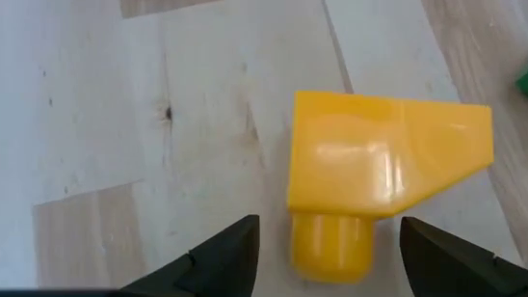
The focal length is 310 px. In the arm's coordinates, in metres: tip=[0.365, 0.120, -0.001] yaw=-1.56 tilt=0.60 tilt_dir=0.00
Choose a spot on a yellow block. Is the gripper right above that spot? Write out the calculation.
Yellow block: pixel (379, 169)
Spot straight below the gripper: (331, 228)
Gap right in the picture ≈ 0.011 m
Gap up in the picture ≈ 0.016 m
Picture right, in the arm's axes = (cos(yaw), sin(yaw)) = (cos(-1.56), sin(-1.56)) = (0.011, -1.000)
Picture up, in the arm's axes = (-sin(yaw), cos(yaw)) = (1.000, 0.011)
Move = gap right · picture right + gap up · picture up = 0.011 · (0.011, -1.000) + 0.016 · (1.000, 0.011) = (0.016, -0.011) m
Target = tip + move = (0.365, 0.120) + (0.016, -0.011) = (0.381, 0.109) m
Distance to move = √(0.016² + (-0.011)²) = 0.019 m
Lined up (within 0.02 m)? 0.019 < 0.02, so yes
